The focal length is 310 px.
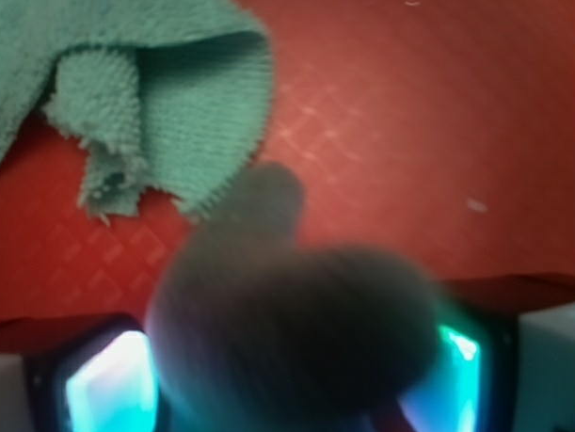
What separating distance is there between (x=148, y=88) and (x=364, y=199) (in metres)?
0.058

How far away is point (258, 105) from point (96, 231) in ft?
0.168

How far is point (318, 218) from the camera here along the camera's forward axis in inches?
3.03

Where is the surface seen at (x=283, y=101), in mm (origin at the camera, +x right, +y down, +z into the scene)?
(-1, -29, 79)

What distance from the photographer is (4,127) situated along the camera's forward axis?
66 mm

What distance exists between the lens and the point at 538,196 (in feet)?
0.266

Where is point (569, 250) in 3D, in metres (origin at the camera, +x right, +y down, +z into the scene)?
(0.078, 0.009, 0.081)

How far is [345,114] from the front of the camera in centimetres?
7.9

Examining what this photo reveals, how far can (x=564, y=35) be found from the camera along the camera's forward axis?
0.277 feet

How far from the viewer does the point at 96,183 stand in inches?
2.53

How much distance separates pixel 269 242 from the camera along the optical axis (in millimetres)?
69

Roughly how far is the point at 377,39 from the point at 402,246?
0.178ft

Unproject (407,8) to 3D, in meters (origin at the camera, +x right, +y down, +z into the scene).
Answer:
(0.033, -0.056, 0.082)

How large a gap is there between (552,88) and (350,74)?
5.9cm

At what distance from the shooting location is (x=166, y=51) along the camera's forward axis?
68 mm

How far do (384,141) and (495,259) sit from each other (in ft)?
0.137

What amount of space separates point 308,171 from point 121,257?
51 millimetres

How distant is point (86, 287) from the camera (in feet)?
0.243
